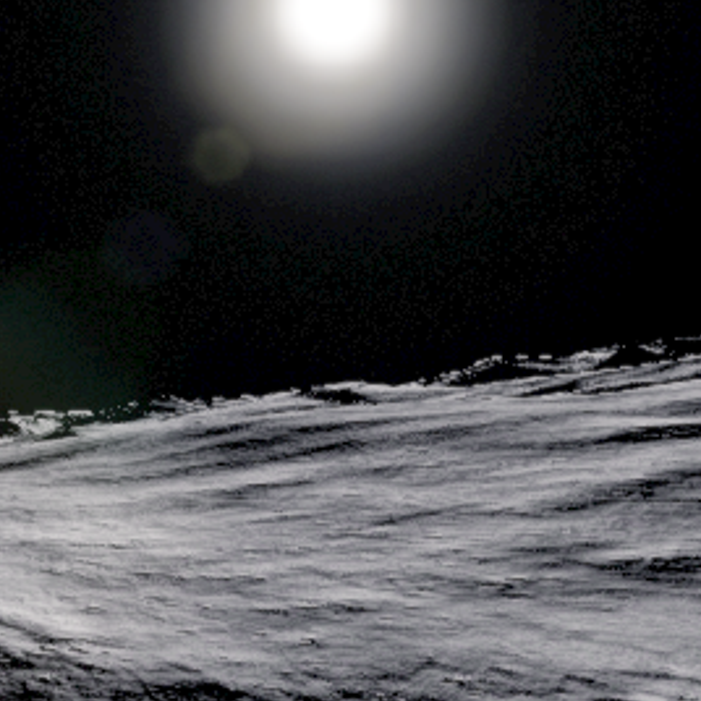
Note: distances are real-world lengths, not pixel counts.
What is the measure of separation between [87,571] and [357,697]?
690 inches

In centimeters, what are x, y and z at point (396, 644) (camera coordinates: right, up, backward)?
(86, -825, -2693)

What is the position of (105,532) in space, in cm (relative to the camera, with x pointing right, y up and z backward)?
(-1454, -1034, -4898)

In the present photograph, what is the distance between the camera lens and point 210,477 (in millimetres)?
79348

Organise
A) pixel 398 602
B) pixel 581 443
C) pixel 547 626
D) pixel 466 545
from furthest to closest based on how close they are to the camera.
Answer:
pixel 581 443 > pixel 466 545 > pixel 398 602 > pixel 547 626

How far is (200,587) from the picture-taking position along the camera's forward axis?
112 feet

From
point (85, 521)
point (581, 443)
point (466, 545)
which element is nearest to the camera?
point (466, 545)

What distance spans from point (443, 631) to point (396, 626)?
1497 millimetres

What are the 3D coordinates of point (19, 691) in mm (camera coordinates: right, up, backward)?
(-9060, -9005, -22976)

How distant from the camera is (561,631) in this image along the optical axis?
90.8 ft

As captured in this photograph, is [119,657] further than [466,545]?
No

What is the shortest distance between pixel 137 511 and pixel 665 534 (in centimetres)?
3425

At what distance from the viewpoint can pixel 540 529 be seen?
138 feet

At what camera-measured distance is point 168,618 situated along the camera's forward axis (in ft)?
97.9

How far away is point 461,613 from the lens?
29.8m

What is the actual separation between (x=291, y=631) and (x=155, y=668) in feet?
15.8

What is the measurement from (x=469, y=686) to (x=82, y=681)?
10.2 metres

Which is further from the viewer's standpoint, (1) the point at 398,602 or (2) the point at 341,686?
(1) the point at 398,602

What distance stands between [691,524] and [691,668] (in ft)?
58.4

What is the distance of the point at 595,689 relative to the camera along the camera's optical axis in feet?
76.8

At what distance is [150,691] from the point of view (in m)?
23.5

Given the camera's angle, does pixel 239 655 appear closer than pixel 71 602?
Yes

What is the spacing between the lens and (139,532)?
1924 inches
